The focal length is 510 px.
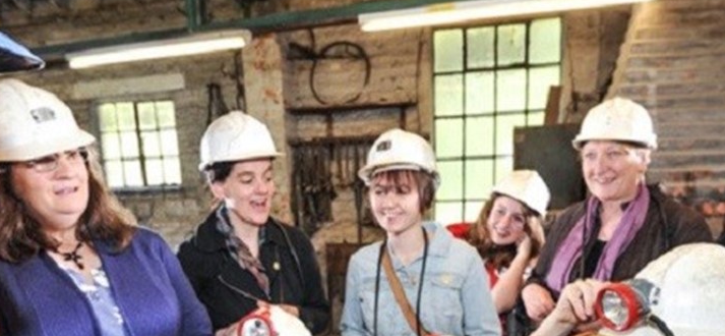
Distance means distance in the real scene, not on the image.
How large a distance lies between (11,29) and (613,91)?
30.3 feet

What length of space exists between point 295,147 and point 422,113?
6.03 ft

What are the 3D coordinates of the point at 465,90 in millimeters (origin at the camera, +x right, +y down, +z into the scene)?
(1416, -1072, 6995)

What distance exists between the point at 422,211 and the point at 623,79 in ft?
11.9

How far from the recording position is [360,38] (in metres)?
7.05

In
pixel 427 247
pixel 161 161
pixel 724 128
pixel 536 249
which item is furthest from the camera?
pixel 161 161

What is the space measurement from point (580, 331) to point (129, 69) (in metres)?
7.73

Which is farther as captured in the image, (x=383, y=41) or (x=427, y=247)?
(x=383, y=41)

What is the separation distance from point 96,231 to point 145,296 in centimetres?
31

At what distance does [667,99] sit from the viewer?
4806 millimetres

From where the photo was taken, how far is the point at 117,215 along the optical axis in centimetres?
184

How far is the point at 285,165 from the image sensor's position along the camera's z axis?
6.97 meters

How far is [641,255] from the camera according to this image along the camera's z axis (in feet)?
7.48

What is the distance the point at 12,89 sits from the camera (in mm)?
1626

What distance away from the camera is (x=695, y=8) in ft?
16.4

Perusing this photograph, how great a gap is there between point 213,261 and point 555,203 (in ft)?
14.1

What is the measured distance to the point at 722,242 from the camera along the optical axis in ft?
10.9

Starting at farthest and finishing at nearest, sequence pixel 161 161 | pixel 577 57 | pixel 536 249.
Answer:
pixel 161 161 > pixel 577 57 > pixel 536 249

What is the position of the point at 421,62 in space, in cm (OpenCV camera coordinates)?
(81, -144, 694)

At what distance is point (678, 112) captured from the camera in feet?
15.7

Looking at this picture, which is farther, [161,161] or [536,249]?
[161,161]

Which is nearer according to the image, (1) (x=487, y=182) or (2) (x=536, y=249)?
(2) (x=536, y=249)

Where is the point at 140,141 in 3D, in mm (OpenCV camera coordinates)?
(-3561, -433, 8152)
